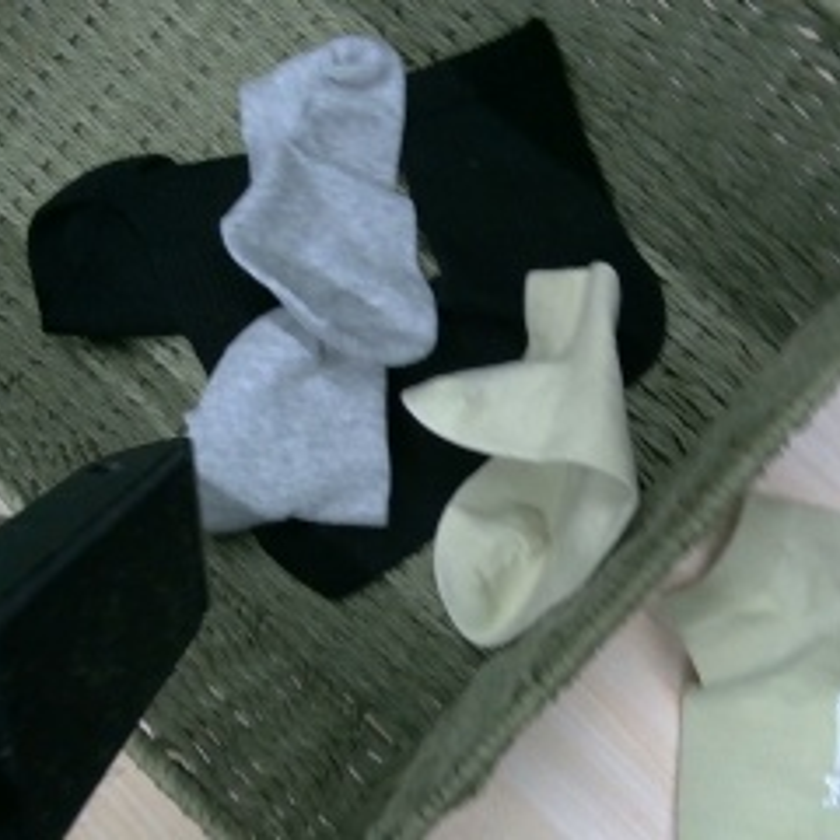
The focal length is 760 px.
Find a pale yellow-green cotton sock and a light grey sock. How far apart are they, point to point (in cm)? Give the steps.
Pale yellow-green cotton sock: at (799, 621), depth ≈ 27.1 cm
Light grey sock: at (320, 225), depth ≈ 28.3 cm
Offset across the image ≈ 22.6 cm
Depth offset = 28.3 − 27.1 = 1.2 cm
Straight-line distance = √(offset across the image² + depth offset²) = √(22.6² + 1.2²) = 22.6 cm
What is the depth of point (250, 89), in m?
0.292
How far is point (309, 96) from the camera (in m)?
0.287
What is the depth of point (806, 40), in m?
0.198
